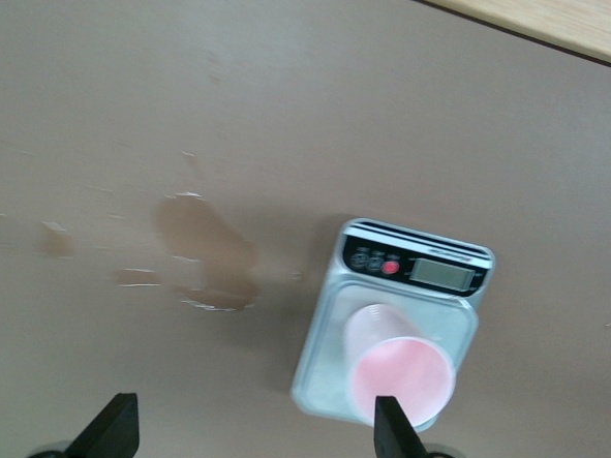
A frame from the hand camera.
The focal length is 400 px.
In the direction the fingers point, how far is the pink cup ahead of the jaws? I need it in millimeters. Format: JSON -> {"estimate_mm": 137}
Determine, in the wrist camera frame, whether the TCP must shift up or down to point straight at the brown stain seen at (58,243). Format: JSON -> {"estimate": "up"}
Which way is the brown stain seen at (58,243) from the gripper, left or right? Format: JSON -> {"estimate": "left"}
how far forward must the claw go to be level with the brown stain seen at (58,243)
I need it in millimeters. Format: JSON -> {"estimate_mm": 213}
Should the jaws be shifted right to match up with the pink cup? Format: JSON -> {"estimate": true}
